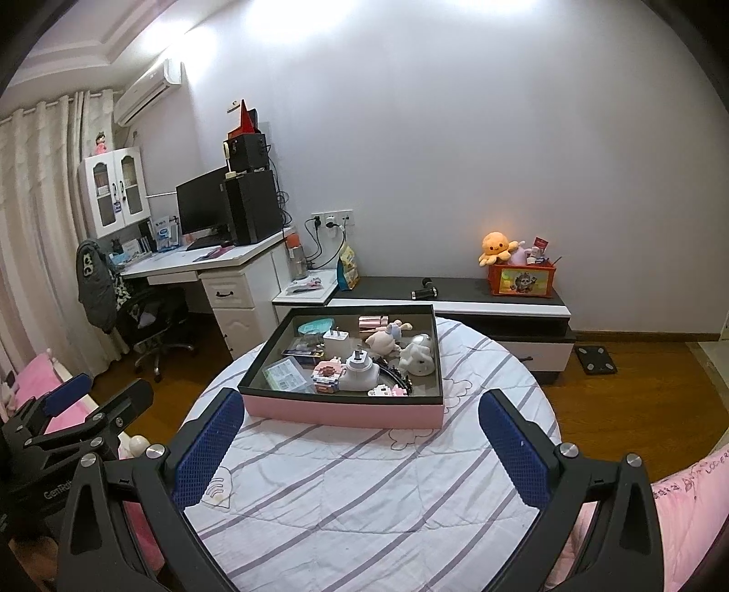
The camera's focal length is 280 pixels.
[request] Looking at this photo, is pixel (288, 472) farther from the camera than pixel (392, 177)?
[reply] No.
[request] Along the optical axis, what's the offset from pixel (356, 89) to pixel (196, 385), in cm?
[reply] 39.3 centimetres.
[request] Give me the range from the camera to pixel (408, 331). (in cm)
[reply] 52.6 centimetres.
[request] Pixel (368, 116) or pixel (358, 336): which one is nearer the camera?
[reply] Pixel (358, 336).
